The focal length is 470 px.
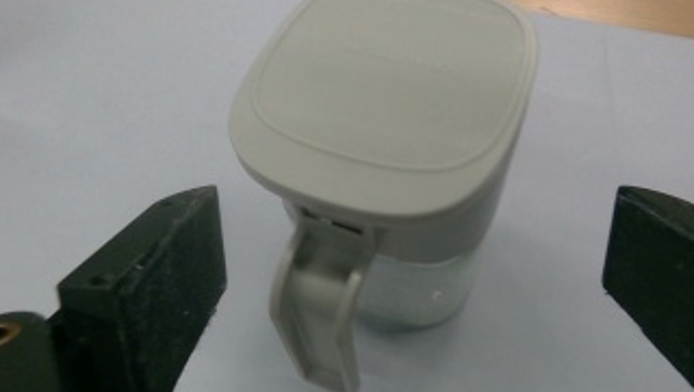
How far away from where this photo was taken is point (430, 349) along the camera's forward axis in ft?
0.639

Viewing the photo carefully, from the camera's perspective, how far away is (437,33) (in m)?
0.132

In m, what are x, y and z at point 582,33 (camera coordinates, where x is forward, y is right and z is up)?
(0.283, 0.148, 0.102)

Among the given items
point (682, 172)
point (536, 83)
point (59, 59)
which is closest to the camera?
point (682, 172)

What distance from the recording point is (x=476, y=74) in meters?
0.123

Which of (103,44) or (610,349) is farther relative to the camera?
(103,44)

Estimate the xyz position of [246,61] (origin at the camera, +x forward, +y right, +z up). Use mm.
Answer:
(305, -64, 86)

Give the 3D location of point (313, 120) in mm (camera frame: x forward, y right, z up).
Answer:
(120, -8, 19)

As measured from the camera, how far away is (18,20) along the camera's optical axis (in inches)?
13.94

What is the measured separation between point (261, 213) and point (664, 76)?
0.238 metres

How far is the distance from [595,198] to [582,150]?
29 millimetres

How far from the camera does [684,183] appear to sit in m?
0.220

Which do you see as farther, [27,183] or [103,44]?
[103,44]

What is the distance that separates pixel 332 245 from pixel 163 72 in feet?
0.749

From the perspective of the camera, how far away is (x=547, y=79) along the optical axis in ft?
0.875

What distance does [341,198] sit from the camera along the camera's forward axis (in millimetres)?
108

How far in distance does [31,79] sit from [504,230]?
12.22 inches

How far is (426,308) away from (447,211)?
93 millimetres

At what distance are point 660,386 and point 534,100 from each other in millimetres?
154

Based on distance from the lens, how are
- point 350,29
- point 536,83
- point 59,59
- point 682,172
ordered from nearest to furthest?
1. point 350,29
2. point 682,172
3. point 536,83
4. point 59,59

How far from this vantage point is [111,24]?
13.41 inches

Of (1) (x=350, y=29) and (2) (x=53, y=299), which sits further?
(2) (x=53, y=299)

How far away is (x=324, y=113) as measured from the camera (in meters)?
0.121
